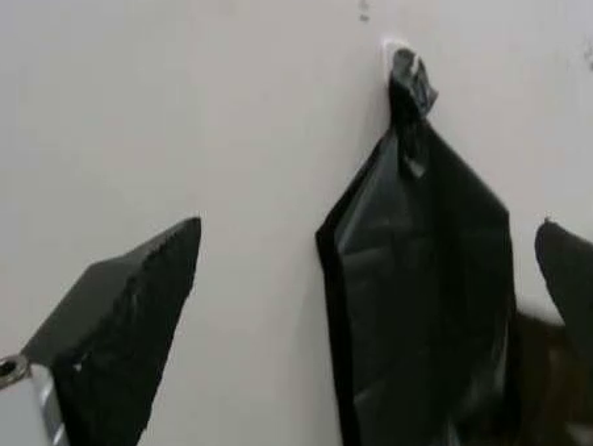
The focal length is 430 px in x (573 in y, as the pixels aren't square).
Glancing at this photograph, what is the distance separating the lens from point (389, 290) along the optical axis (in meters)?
0.52

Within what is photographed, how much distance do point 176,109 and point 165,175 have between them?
5.3cm

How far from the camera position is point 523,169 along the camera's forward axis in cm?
70.5

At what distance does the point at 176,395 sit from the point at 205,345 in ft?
0.15

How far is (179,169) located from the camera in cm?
45.0

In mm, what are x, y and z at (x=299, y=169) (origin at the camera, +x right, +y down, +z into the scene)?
(4, -48, 513)

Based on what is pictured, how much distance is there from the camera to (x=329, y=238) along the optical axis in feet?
1.68

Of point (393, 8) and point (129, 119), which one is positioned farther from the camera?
point (393, 8)

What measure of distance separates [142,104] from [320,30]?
227 mm

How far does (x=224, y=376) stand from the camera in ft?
1.50

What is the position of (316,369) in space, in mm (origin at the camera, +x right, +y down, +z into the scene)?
(24, 132, 509)

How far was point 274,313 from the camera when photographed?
19.23 inches

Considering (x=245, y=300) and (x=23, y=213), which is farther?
(x=245, y=300)

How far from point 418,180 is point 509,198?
0.23 m

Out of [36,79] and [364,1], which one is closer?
[36,79]

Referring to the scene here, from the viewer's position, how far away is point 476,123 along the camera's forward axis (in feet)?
2.16

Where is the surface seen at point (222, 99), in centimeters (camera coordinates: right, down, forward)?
(-7.9, -10.0, 47.5)

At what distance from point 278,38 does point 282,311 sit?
0.24m

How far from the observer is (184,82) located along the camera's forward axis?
457mm

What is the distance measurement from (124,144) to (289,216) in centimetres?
18.3

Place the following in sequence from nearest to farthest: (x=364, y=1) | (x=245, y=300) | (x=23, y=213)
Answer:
(x=23, y=213)
(x=245, y=300)
(x=364, y=1)

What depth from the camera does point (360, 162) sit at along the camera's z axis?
0.56 metres

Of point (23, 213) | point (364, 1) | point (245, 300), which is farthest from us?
point (364, 1)
